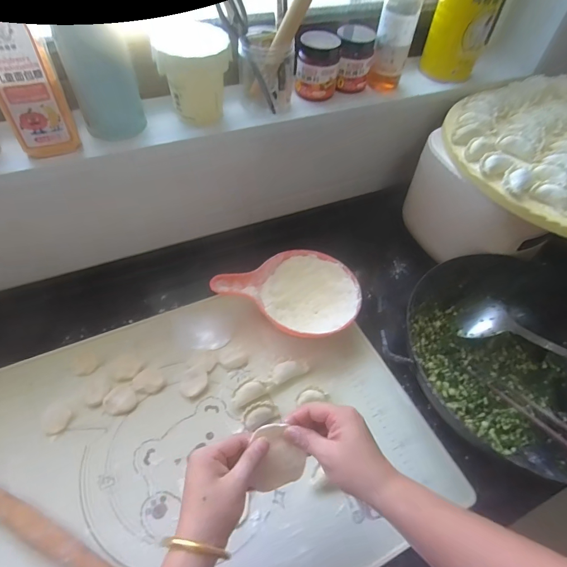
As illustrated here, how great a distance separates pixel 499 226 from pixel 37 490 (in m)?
0.75

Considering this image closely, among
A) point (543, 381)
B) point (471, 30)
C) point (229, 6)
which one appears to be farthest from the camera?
point (471, 30)

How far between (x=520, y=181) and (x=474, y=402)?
0.32 m

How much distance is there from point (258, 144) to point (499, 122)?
1.398 ft

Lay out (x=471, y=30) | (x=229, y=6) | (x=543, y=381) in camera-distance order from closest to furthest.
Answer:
(x=229, y=6) < (x=543, y=381) < (x=471, y=30)

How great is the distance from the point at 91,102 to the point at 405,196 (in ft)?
1.86

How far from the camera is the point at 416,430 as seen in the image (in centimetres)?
53.6

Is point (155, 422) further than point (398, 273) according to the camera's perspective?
No

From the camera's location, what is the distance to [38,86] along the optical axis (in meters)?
0.46

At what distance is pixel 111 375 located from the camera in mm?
565

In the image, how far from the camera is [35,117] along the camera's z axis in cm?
47.7

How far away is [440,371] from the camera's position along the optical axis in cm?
55.9

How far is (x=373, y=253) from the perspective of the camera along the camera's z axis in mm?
759

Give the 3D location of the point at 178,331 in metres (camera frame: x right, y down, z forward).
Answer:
(-0.165, 0.076, 0.593)

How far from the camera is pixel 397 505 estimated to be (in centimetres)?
31.8

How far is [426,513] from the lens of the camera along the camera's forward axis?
1.017 feet

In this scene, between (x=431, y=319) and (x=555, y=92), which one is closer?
(x=431, y=319)

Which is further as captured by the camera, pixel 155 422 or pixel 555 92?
pixel 555 92

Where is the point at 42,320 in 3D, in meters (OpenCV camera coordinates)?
(-0.381, 0.059, 0.596)

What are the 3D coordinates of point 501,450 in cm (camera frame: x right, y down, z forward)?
(28.8, 22.0, 49.8)

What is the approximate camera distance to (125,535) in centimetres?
44.5

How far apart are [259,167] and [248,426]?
18.86 inches

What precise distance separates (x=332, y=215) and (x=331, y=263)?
7.20 inches
